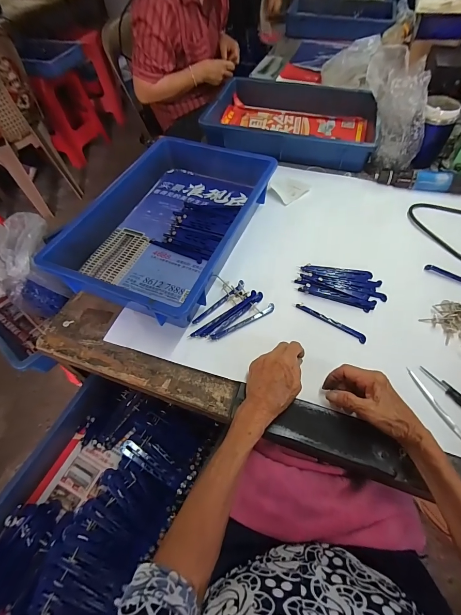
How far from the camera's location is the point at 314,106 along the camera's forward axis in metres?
0.953

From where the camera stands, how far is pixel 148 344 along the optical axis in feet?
1.587

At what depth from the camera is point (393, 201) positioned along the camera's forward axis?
0.658 m

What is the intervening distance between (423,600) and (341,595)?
0.168 metres

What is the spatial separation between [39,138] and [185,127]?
860 millimetres

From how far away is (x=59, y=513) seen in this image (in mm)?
507

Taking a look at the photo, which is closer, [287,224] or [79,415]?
[79,415]

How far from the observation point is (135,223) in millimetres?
653

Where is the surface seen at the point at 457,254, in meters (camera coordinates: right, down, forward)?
(0.437, -0.103, 0.572)

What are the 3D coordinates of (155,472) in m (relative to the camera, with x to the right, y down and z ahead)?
(-0.118, 0.261, 0.468)

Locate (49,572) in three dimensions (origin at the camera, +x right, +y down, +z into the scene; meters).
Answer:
(-0.246, 0.359, 0.402)

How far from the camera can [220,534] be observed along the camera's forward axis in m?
0.323

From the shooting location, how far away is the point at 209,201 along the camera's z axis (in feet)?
2.245

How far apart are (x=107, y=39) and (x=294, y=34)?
871mm

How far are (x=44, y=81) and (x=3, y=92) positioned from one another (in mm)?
591

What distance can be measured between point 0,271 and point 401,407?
2.047 ft

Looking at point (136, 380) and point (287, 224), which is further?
point (287, 224)

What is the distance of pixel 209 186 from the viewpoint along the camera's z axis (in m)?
0.723

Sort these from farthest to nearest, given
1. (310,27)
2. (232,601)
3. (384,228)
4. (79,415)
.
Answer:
(310,27)
(384,228)
(79,415)
(232,601)

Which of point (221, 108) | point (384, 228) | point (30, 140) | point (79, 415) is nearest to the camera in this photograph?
point (79, 415)

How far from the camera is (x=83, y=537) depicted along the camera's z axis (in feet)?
1.364

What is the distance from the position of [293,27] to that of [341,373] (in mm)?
1741

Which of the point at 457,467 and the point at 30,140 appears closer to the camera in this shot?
the point at 457,467
